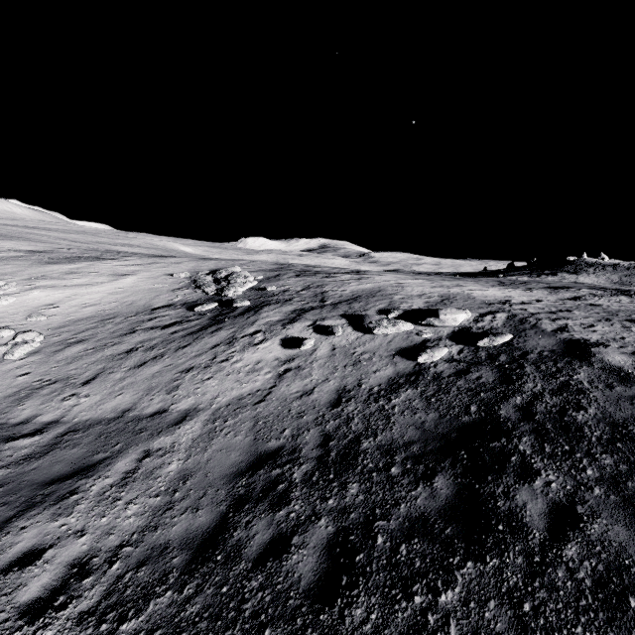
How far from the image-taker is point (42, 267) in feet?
76.0

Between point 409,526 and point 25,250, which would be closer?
point 409,526

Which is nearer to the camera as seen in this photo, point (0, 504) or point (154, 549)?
point (154, 549)

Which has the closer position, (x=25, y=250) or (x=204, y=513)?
(x=204, y=513)

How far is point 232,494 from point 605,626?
5.46m

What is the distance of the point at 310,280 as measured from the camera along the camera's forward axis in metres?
19.3

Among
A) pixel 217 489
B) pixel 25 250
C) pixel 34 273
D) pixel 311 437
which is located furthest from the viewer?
pixel 25 250

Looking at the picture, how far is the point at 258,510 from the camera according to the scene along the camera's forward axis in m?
5.68

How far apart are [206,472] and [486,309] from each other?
38.4 ft

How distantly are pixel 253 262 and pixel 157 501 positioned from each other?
22.8 meters

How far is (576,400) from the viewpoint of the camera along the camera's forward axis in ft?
22.3

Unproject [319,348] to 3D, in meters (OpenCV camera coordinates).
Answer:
(0.09, 1.08, 10.95)

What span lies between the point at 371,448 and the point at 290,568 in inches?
103

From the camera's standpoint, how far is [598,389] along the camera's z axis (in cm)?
700

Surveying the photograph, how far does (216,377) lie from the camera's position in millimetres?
10195

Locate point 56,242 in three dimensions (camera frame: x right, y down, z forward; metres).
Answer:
(-56.05, -16.06, 68.06)

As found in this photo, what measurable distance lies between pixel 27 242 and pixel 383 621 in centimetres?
4240

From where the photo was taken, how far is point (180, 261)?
2775 cm

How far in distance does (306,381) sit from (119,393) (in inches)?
242

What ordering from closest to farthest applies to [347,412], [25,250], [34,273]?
[347,412] → [34,273] → [25,250]

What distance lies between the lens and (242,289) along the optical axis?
17266 mm

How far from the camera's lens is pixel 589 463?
5.35 m

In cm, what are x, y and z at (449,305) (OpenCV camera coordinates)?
(578, -54, 1386)
